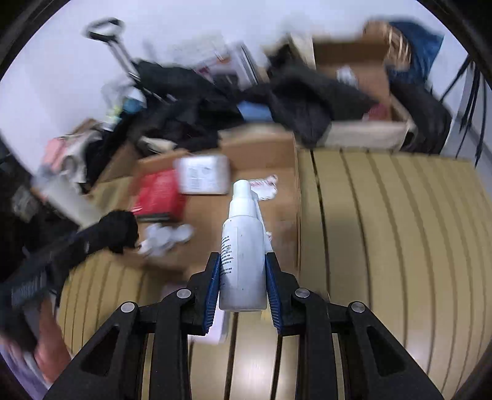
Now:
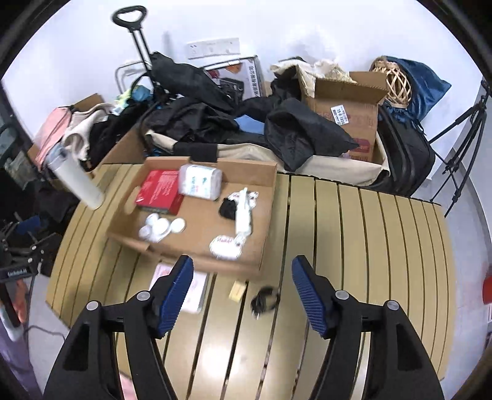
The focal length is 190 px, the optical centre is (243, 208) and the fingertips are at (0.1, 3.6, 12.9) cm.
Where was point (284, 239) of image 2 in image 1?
[322, 229]
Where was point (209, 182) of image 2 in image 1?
[214, 172]
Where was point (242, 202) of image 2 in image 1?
[259, 191]
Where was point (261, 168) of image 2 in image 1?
[275, 145]
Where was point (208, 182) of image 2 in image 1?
[213, 172]
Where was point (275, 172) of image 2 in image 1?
[293, 148]
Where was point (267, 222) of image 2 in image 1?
[297, 211]
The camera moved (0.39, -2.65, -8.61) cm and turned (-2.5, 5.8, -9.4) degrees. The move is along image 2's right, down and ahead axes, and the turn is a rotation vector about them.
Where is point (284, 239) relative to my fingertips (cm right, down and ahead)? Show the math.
Same point in image 1: (322, 229)
Lens distortion: too large to triangulate
Depth ≈ 35.1 cm
Right of the camera ≈ 7.8 cm
Down from the camera ≈ 5.8 cm
From the fingertips = (right, down, depth) - fingertips = (7.8, 5.8, 35.1) - (0.1, 3.6, 12.9) = (7.7, 2.2, 22.2) cm
Would closing now pinch that exact spot? no
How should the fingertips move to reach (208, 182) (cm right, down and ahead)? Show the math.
Same point in image 1: (213, 172)
Lens distortion: small
Without the rotation = (213, 172) rotated by (2.5, -5.8, 9.4) degrees = (200, 156)
Disparity in y = 156 - 182 = -26 px
Pixels from centre = 156 - 208 = -52 px
Depth = (focal length · move down - pixels from centre · move ahead) / disparity = (190 · (-2.65) - (-52) · (-8.61)) / (-26) = (-503.5 - 447.72) / (-26) = -951.22 / (-26) = 36.6 cm
Right of the camera ≈ -6.7 cm
Down from the camera ≈ -5.3 cm
From the fingertips = (right, down, depth) - fingertips = (-6.7, -5.3, 36.6) - (0.1, 3.6, 12.9) = (-6.8, -8.9, 23.7) cm
Would closing now pinch that exact spot? no
